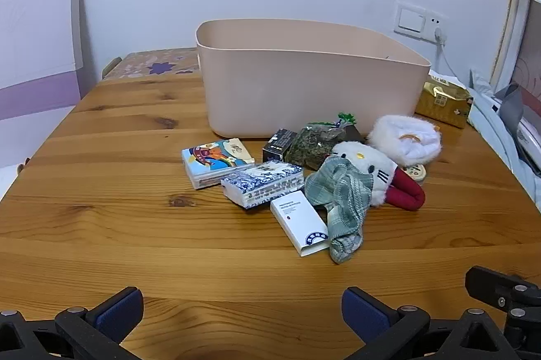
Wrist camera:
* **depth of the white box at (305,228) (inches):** 9.9
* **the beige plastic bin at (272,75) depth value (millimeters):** 295
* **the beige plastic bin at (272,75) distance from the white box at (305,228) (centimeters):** 16.3
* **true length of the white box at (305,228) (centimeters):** 5.9
